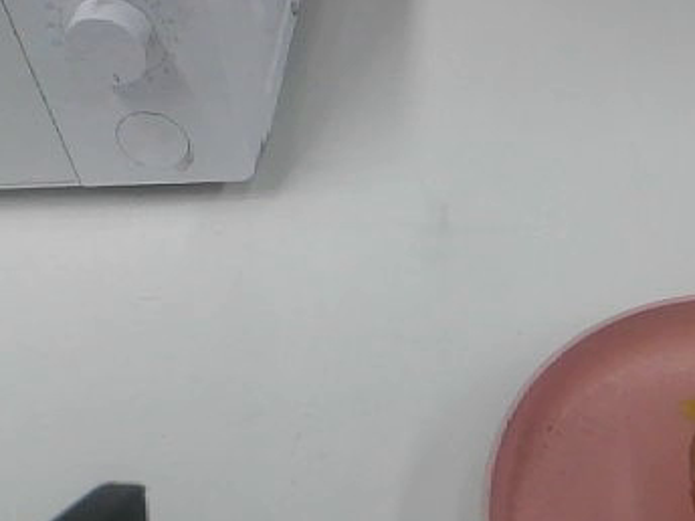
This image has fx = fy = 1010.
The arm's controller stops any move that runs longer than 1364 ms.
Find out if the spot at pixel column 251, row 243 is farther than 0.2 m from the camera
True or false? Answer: true
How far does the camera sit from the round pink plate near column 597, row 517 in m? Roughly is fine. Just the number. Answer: 0.37
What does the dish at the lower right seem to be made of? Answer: Probably plastic
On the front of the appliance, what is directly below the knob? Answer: A round button outline
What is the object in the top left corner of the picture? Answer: It is a white box-shaped appliance with a round knob, which looks like a microwave.
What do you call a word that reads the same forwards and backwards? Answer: A palindrome
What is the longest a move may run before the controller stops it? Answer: A move may run for up to 1364 ms before the controller stops it.
